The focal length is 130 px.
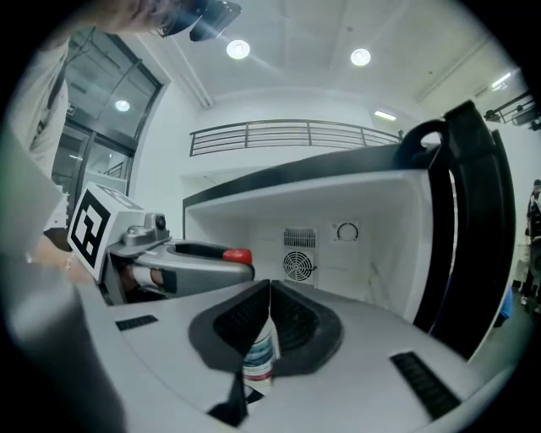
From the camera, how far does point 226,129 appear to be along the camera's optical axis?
9.325 ft

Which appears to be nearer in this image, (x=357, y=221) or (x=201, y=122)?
(x=357, y=221)

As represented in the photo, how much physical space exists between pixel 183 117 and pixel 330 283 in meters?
4.30

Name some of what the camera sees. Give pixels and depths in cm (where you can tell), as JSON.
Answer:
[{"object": "red cap", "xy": [237, 255]}, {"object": "small labelled bottle", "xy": [259, 355]}, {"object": "fan grille", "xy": [297, 265], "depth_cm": 32.2}, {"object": "fridge door", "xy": [472, 228]}]

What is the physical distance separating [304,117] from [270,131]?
3.335ft

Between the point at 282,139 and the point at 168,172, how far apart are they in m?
2.75

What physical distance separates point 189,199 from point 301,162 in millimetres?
240

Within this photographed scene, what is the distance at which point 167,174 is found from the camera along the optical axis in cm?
227.9

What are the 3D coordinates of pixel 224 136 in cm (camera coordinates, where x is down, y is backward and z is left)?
(-210.4, -283.9, 124.5)

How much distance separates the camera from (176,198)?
262.0 cm

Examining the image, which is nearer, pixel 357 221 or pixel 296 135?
pixel 357 221

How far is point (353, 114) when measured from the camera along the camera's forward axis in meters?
2.78

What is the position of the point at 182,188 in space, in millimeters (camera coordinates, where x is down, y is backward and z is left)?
(-768, -2813, 2316)

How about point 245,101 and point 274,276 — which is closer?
point 274,276

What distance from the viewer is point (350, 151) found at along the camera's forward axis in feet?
0.30

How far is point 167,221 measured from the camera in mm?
2369

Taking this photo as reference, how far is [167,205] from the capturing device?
2359 millimetres

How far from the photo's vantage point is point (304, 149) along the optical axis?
2.57 meters
